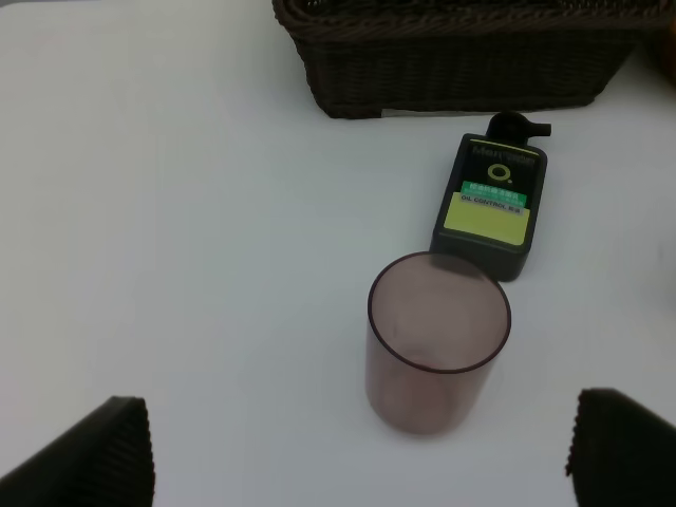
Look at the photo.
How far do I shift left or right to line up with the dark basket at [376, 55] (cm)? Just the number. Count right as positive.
2.3

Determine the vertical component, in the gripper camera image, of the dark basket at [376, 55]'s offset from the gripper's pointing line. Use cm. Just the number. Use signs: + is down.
-2.7

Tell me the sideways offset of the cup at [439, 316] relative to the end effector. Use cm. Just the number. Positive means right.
5.2

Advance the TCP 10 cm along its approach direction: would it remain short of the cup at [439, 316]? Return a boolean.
True

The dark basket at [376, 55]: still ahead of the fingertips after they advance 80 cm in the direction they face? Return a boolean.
False

